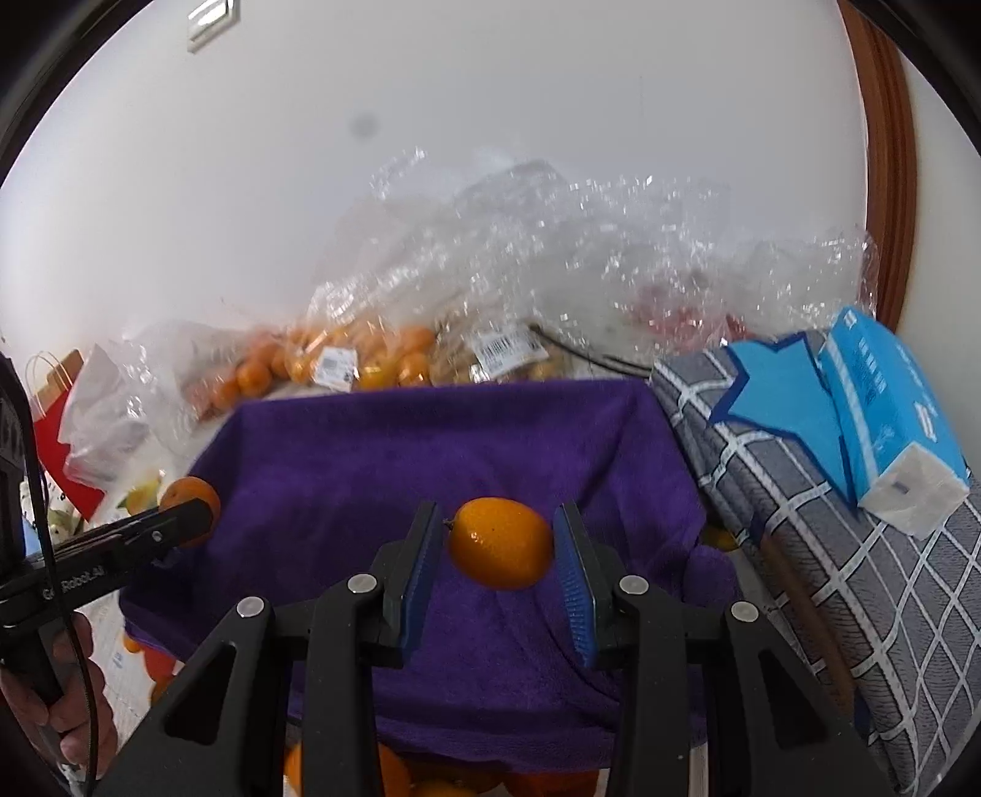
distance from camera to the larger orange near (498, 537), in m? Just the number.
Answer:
0.111
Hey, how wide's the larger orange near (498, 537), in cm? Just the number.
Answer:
3.4
